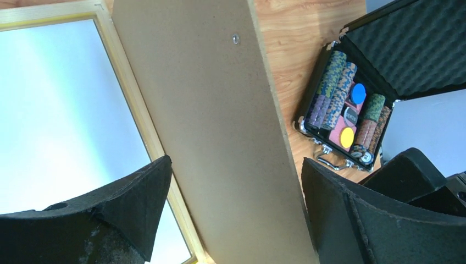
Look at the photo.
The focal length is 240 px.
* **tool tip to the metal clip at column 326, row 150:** 426 millimeters.
